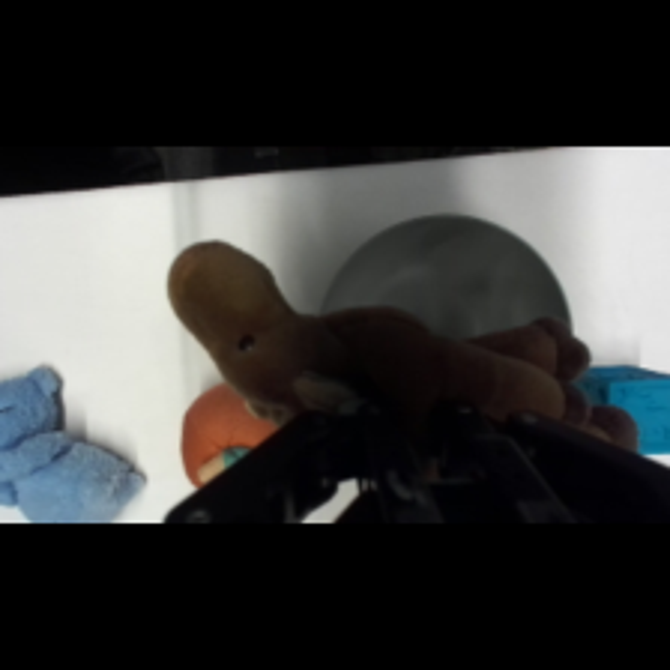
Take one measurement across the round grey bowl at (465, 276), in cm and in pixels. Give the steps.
Actual size ≈ 16.0 cm
Edge pixels: (339, 276), (551, 276)
Size in the image = 551 - 339 = 212 px
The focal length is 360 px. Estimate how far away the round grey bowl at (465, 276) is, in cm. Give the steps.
Depth = focal length × actual size / size in the image = 360 × 16.0 / 212 = 27.2 cm
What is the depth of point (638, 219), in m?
0.303
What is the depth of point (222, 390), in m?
0.281
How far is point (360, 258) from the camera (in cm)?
28.8
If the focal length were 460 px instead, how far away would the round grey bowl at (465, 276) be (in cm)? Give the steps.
Depth = focal length × actual size / size in the image = 460 × 16.0 / 212 = 34.7 cm
